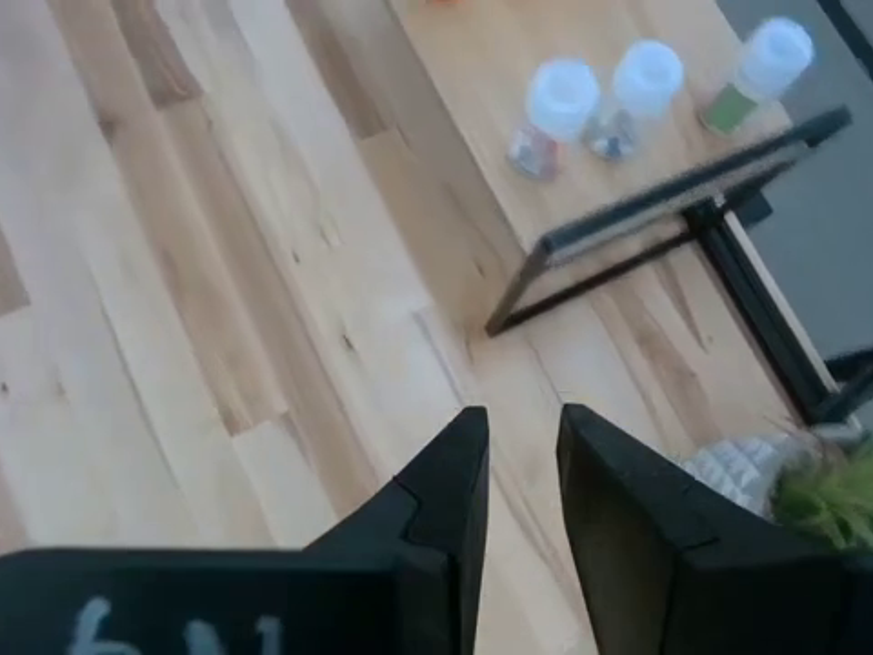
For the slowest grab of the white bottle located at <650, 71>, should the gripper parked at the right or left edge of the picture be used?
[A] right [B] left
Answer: B
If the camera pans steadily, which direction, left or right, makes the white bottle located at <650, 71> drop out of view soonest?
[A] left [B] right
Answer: A
